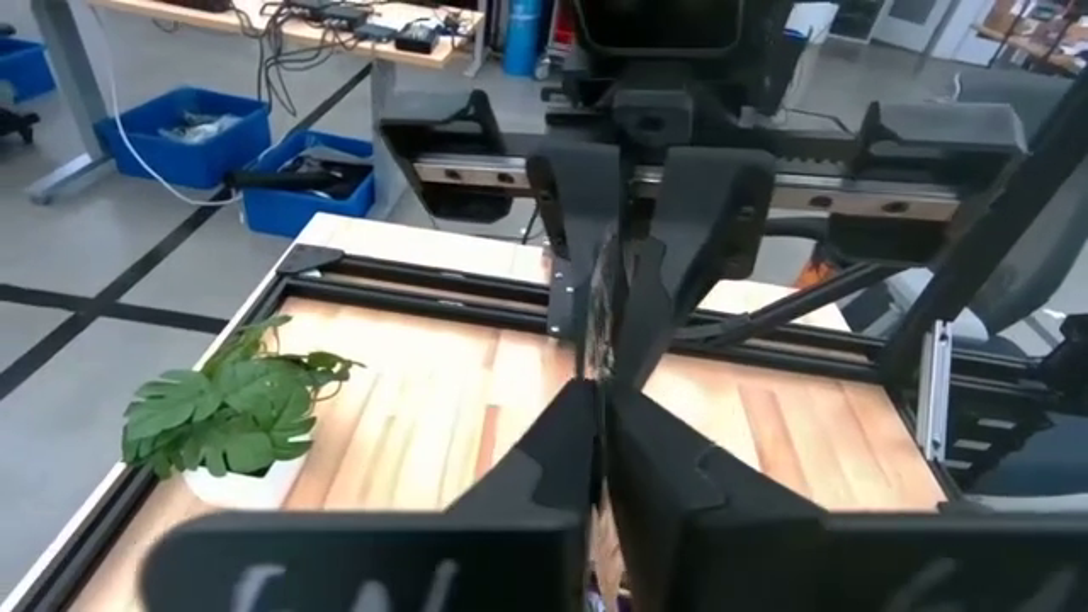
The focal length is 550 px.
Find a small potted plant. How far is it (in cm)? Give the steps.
Pixel: (221, 419)
Edge pixels: (170, 370), (310, 444)
Apparent size = sqrt((310 - 170)**2 + (444 - 370)**2) = 158 px
True size ~ 10.3 cm
Depth = focal length * true size / apparent size = 550 * 10.3 / 158 = 35.9 cm
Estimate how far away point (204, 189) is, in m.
2.28
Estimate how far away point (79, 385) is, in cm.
149.7
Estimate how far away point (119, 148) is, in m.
2.26
